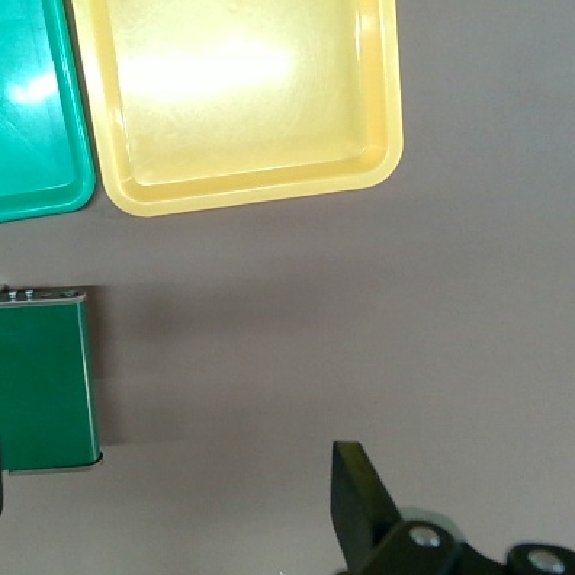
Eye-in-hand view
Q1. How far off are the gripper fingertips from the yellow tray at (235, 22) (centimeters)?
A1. 41.8 cm

